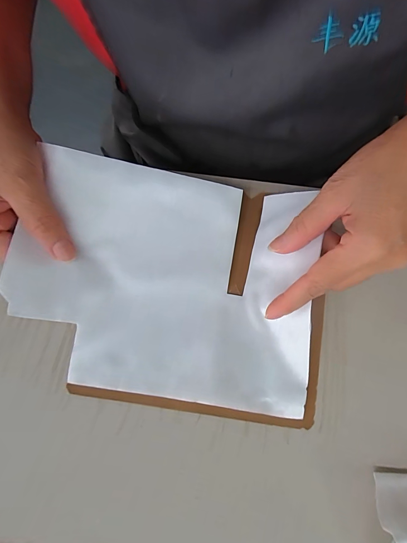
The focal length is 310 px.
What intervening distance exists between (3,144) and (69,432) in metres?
0.209

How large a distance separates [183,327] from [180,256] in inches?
2.32

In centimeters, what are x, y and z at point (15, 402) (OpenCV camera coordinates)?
(-14.0, 10.2, 26.1)

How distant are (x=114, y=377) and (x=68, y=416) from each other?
1.70 inches

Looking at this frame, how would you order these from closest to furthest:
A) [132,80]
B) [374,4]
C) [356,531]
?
1. [374,4]
2. [356,531]
3. [132,80]

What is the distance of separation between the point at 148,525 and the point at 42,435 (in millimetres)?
102

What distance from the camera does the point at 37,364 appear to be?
0.269 m

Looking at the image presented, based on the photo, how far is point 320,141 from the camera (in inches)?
10.33

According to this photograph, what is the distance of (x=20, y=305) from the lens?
0.805 ft

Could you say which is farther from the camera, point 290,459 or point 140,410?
point 140,410

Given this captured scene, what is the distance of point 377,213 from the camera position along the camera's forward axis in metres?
0.171

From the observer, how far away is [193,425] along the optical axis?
236 millimetres

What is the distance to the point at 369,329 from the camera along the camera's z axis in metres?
0.240

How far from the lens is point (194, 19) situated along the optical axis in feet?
0.647

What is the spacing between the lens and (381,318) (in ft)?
0.796

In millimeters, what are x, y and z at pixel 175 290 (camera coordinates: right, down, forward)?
(-20, 17, 266)

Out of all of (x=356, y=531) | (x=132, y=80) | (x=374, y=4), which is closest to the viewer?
(x=374, y=4)

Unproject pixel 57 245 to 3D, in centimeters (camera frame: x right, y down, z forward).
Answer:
(-10.5, -1.9, 25.2)

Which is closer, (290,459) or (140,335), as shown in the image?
(290,459)

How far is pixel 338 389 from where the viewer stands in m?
0.229

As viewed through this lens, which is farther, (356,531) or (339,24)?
(356,531)

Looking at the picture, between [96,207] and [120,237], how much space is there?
29 millimetres

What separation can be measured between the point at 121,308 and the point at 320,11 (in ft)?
0.788
